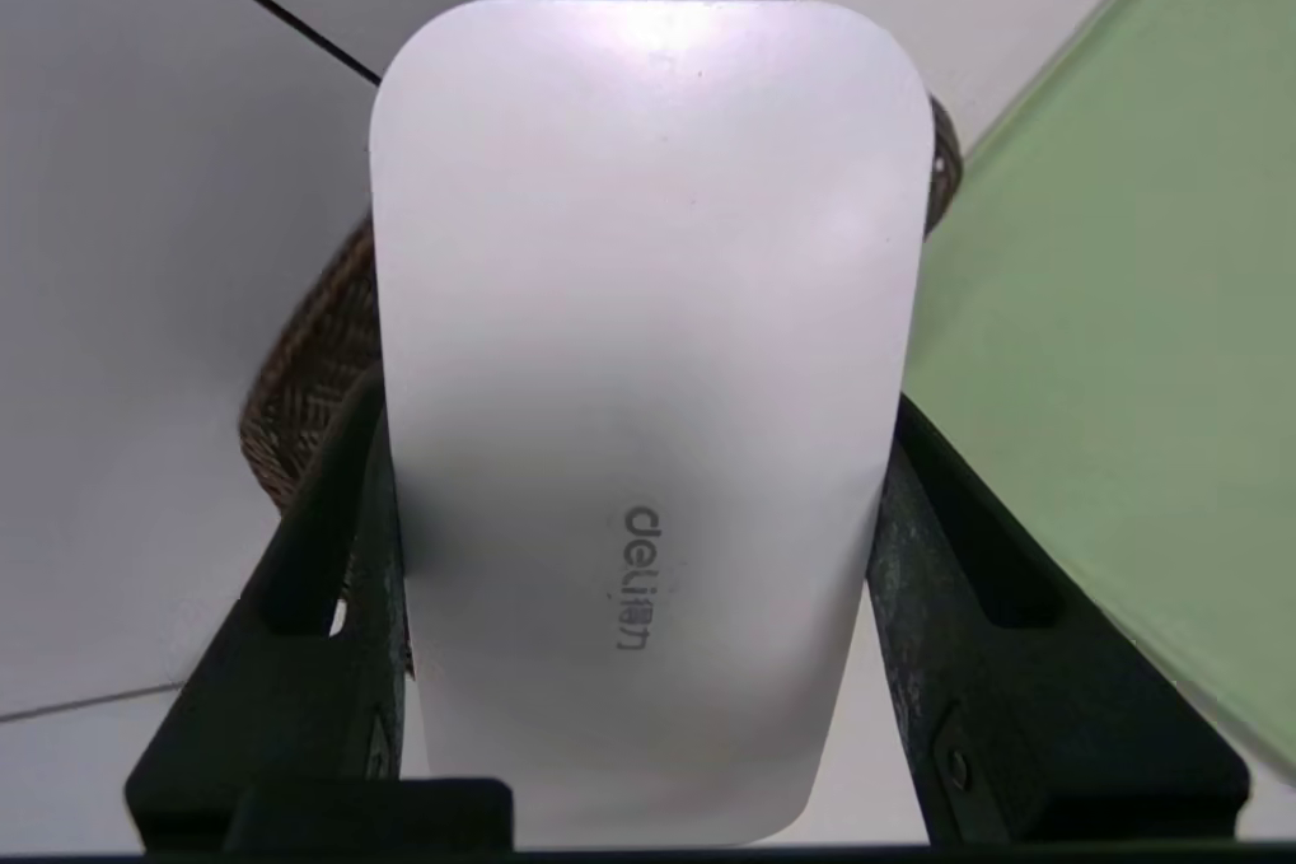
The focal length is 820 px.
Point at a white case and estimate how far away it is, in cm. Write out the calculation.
Position in the image: (642, 395)
Opposite edges: (387, 420), (894, 420)
Size in the image = 894 - 387 = 507 px
True size ~ 6.5 cm
Distance = focal length * true size / size in the image = 820 * 6.5 / 507 = 10.5 cm
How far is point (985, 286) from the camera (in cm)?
34.7
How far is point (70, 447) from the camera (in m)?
0.351
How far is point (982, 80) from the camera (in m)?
0.362
